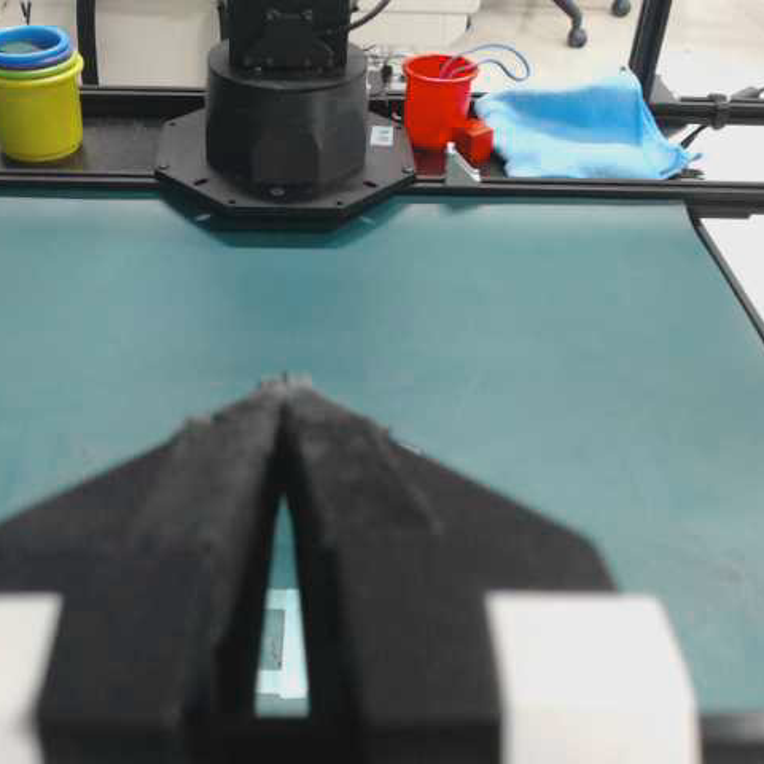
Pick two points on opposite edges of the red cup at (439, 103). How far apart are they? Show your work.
True span ≈ 5.5 cm
Endpoints: (405, 103), (470, 103)
Apparent span = 470 - 405 = 65 px
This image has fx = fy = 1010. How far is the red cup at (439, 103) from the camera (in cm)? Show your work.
Depth = focal length × true span / apparent span = 1010 × 5.5 / 65 = 85.5 cm
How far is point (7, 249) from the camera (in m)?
0.772
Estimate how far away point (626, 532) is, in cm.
50.6
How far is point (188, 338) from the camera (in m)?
0.663
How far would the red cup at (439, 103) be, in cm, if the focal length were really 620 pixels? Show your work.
Depth = focal length × true span / apparent span = 620 × 5.5 / 65 = 52.5 cm
